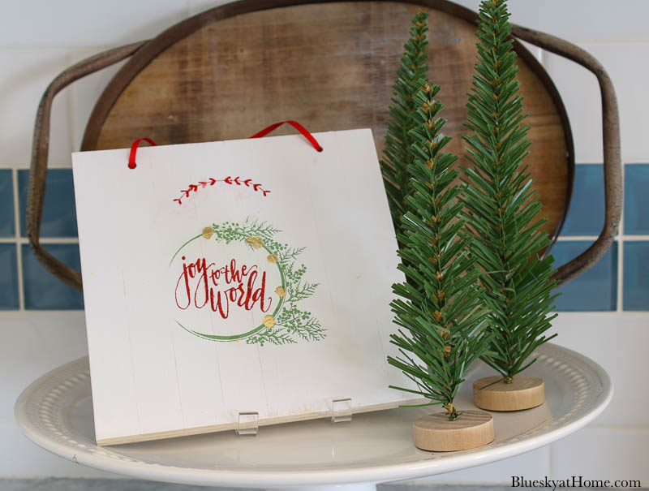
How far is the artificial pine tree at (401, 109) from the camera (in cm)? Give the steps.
Edge pixels: (425, 12), (392, 219)
Actual span ≈ 18.5 cm
Span in pixels = √((425 - 392)² + (219 - 12)²) = 210 px
Focal length ≈ 580 px
Distance = focal length · actual span / span in pixels = 580 · 18.5 / 210 = 51.1 cm
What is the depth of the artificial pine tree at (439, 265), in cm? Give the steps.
Edge pixels: (423, 80), (446, 452)
Actual span ≈ 24.1 cm
Span in pixels = √((446 - 423)² + (452 - 80)²) = 373 px
Distance = focal length · actual span / span in pixels = 580 · 24.1 / 373 = 37.5 cm
